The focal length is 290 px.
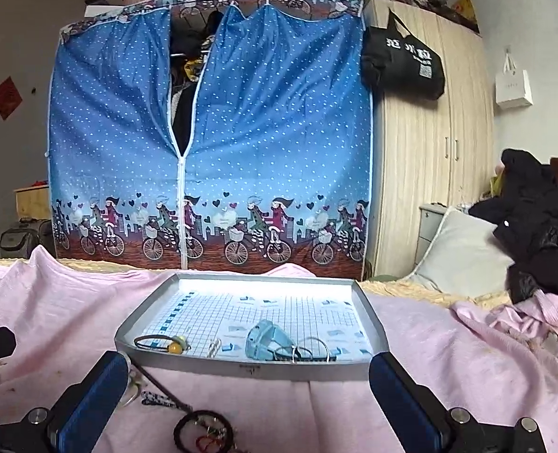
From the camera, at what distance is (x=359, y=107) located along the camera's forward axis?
3.623 feet

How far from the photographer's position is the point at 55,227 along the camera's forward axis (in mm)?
1146

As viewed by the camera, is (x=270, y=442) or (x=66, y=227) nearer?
(x=270, y=442)

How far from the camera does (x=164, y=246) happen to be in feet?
3.783

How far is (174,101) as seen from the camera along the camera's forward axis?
1.112 meters

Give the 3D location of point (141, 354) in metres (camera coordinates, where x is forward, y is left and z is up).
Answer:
(0.296, 0.166, -0.152)

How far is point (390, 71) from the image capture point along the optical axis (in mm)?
980

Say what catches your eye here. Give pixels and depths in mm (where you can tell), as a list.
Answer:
- black ring [202,435]
- tray [253,373]: 294 mm

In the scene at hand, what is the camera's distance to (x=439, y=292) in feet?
2.200

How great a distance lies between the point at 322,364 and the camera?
11.29 inches

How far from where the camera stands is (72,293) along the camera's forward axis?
45.1 centimetres

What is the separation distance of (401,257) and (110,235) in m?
1.331

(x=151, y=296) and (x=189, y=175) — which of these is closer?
(x=151, y=296)

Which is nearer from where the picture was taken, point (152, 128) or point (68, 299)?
point (68, 299)

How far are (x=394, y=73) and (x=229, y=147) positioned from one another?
74.1 centimetres

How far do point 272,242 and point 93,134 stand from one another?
3.126ft

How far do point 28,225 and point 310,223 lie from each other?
1.544m

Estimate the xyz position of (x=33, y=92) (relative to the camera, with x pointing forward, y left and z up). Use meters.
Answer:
(1.799, 2.254, 1.447)
